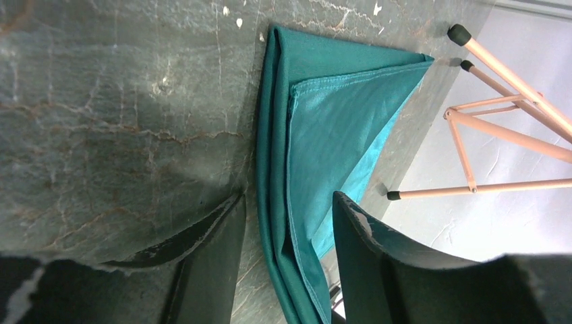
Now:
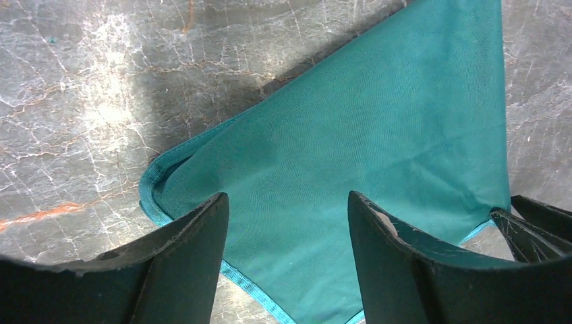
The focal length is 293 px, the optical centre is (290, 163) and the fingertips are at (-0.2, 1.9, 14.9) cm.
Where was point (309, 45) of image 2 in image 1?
[228, 96]
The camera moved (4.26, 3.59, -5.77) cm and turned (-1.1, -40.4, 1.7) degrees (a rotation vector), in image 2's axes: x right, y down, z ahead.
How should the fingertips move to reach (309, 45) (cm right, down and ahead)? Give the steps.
Same point in image 1: (228, 96)
Lens distortion: small
Corrected for the turn = (228, 96) rotated by (1.1, 40.4, -1.7) degrees = (446, 81)
Parallax in x = 446 − 309 = 137 px
Pixels from centre = 446 − 290 = 156 px
Depth = (focal length × move right − pixels from centre × move ahead) ÷ parallax = (293 × 4.26 − 156 × (-5.77)) ÷ 137 = (1248.18 − (-900.12)) ÷ 137 = 2148.3 ÷ 137 = 15.7 cm
Right of the camera = (x − centre x) × depth ÷ focal length = (309 − 290) × 15.7 ÷ 293 = 1.0 cm
Down from the camera = (y − centre y) × depth ÷ focal length = (45 − 163) × 15.7 ÷ 293 = -6.3 cm
Offset = (right, down, depth) − fingertips = (1.0, -6.3, 15.7) − (-0.2, 1.9, 14.9) = (1.2, -8.2, 0.8) cm
Between the fingers? no
